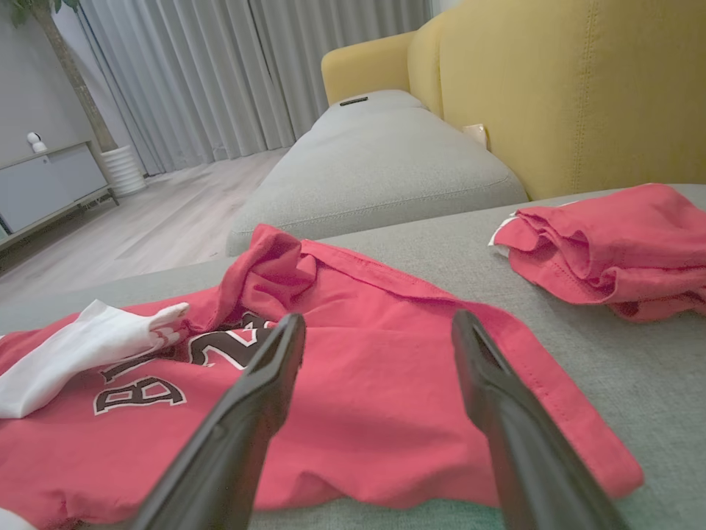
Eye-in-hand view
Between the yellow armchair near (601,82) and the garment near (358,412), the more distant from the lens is the yellow armchair.
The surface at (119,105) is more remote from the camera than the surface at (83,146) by 937 mm.
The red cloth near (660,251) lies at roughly 179 mm from the camera.
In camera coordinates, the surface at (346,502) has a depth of 154 mm.
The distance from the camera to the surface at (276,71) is 3419 mm.
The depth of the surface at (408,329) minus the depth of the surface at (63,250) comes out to -1890 mm.
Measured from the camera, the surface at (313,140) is 1146 mm away.
